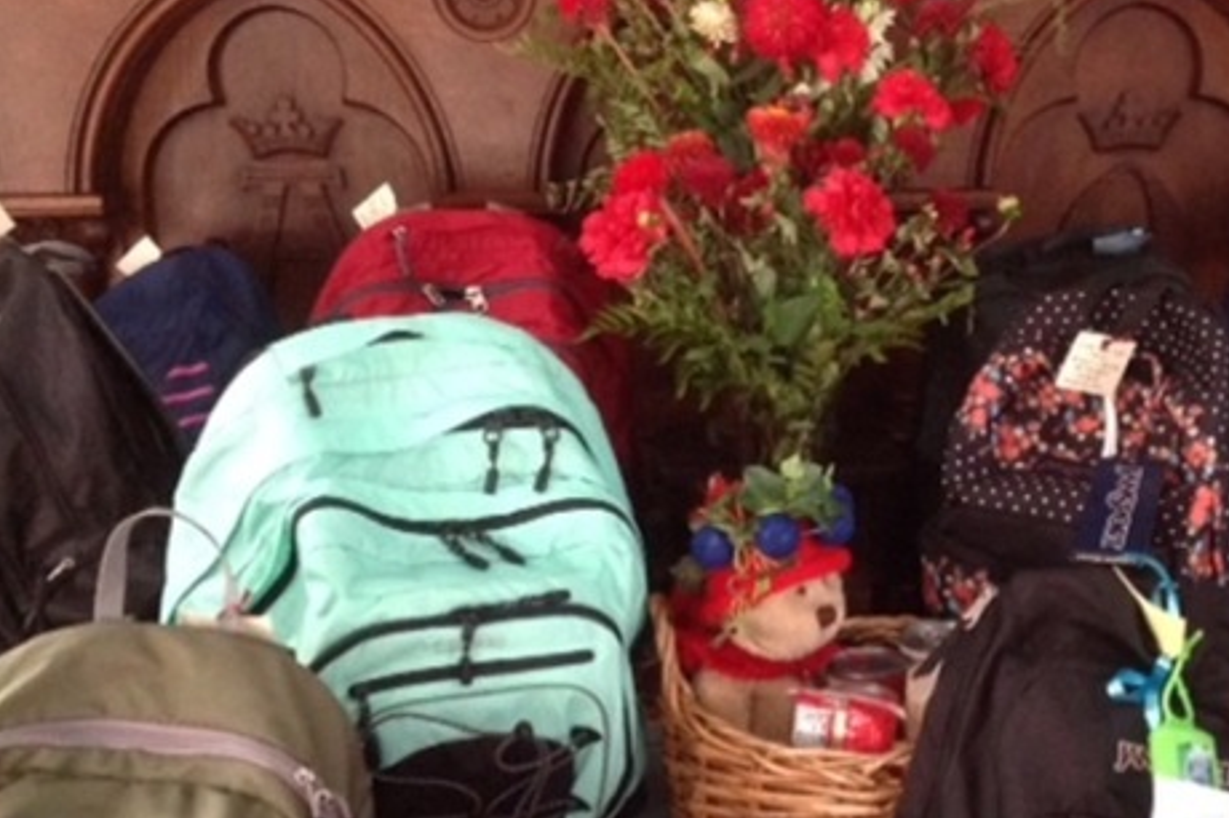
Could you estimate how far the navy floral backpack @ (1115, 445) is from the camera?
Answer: 243 cm.
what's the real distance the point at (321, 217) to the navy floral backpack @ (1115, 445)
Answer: 92 cm.
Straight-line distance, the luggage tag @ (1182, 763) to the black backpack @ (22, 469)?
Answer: 108 cm.
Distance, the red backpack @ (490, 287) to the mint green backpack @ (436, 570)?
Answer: 48 cm.
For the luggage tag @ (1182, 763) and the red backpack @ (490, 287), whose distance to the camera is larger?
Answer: The red backpack.
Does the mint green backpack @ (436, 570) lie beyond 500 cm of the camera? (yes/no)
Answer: No.
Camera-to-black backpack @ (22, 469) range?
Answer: 247 cm.
